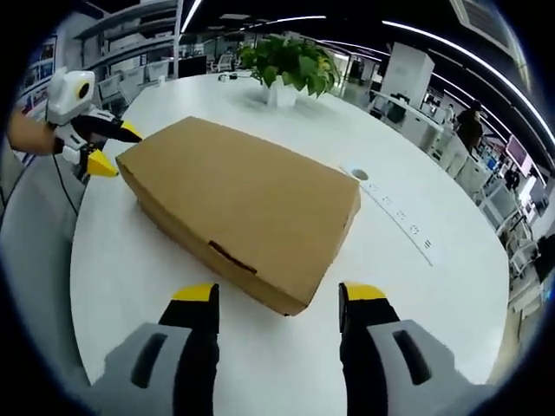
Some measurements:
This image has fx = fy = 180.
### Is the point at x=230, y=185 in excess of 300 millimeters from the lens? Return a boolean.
False

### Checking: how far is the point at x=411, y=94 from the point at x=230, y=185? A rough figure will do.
5490 millimeters.

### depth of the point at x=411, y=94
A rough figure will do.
3175 millimeters.

